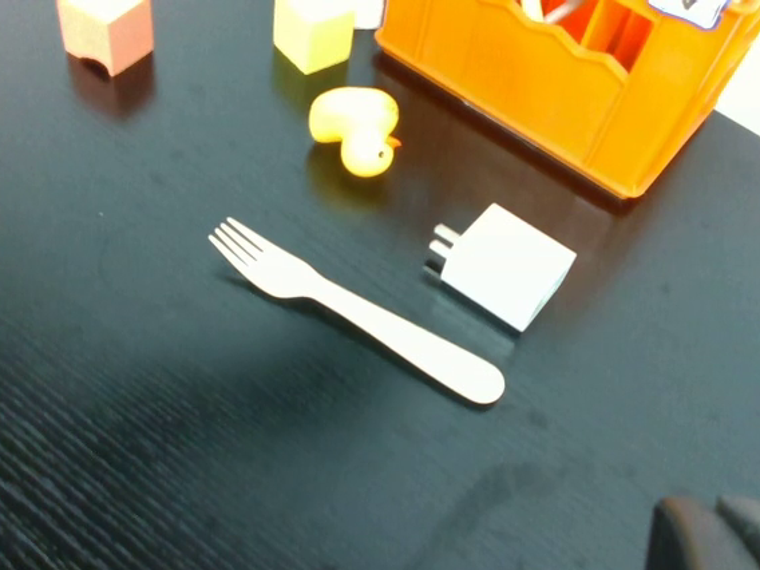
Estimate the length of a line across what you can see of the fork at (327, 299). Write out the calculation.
Physical span ≈ 16.6 cm
Edge pixels: (214, 236), (499, 396)
Span in the image = √((499 - 214)² + (396 - 236)²) = 327 px
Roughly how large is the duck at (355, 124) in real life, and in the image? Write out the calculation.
Physical span ≈ 4.7 cm
Edge pixels: (355, 87), (355, 174)
Span in the image = 174 - 87 = 87 px
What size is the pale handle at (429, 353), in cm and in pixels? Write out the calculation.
Physical span ≈ 10.5 cm
Edge pixels: (316, 291), (502, 394)
Span in the image = √((502 - 316)² + (394 - 291)²) = 213 px
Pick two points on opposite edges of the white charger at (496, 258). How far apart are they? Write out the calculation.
Physical span ≈ 4.8 cm
Edge pixels: (470, 299), (521, 221)
Span in the image = √((521 - 470)² + (299 - 221)²) = 93 px
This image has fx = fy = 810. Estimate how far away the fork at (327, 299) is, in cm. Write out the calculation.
Depth = focal length × physical span / span in the image = 810 × 16.6 / 327 = 41.1 cm
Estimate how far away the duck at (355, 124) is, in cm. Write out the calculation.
Depth = focal length × physical span / span in the image = 810 × 4.7 / 87 = 43.8 cm
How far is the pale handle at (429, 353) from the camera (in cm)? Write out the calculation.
Depth = focal length × physical span / span in the image = 810 × 10.5 / 213 = 39.9 cm
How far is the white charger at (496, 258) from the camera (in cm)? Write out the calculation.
Depth = focal length × physical span / span in the image = 810 × 4.8 / 93 = 41.8 cm
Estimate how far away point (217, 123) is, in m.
0.462
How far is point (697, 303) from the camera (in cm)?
45.6
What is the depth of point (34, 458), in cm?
33.7
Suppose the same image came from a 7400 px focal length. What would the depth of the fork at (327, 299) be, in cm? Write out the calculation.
Depth = focal length × physical span / span in the image = 7400 × 16.6 / 327 = 375.7 cm
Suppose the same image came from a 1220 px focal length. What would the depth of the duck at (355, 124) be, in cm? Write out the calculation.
Depth = focal length × physical span / span in the image = 1220 × 4.7 / 87 = 65.9 cm
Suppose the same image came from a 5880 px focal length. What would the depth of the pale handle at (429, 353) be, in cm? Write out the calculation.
Depth = focal length × physical span / span in the image = 5880 × 10.5 / 213 = 289.9 cm
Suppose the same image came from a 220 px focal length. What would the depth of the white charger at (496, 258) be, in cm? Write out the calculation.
Depth = focal length × physical span / span in the image = 220 × 4.8 / 93 = 11.4 cm
